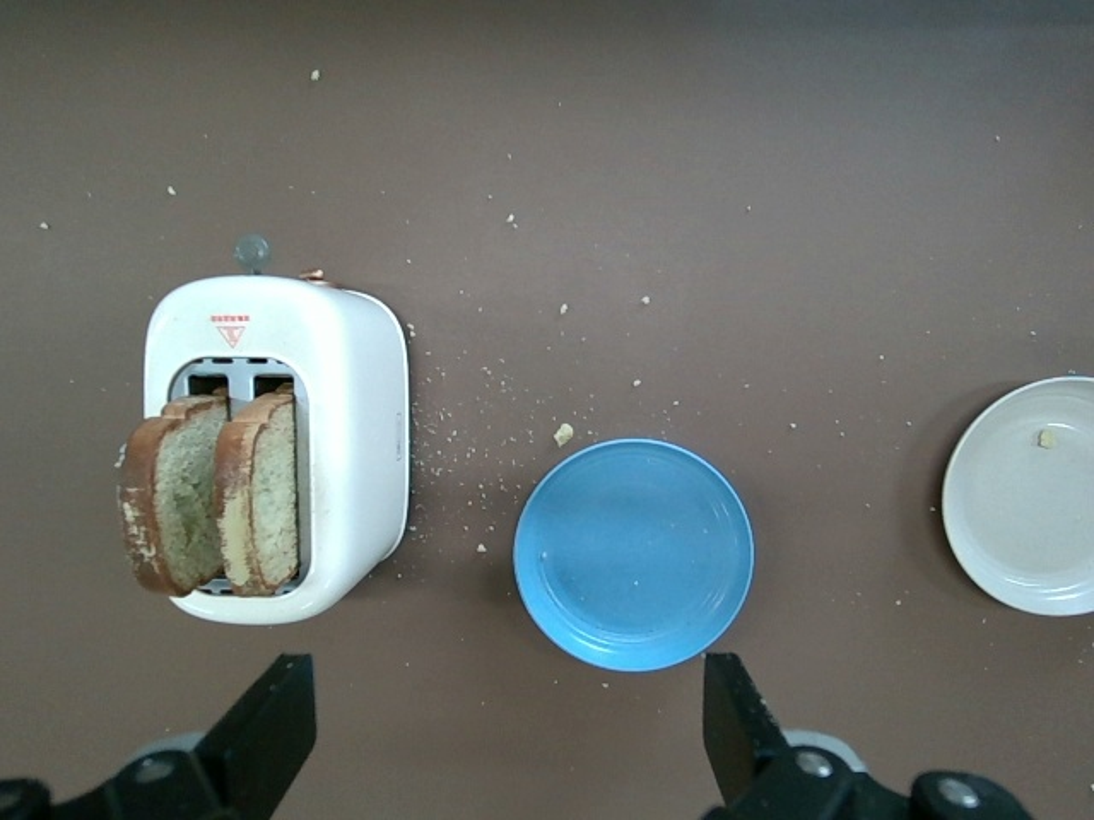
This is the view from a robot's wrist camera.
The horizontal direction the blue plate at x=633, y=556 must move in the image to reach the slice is left.
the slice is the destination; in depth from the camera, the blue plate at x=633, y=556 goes closer
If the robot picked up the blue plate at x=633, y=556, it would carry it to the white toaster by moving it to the left in the frame.
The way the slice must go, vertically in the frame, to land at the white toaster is up.
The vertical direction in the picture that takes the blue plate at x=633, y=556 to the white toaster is up.
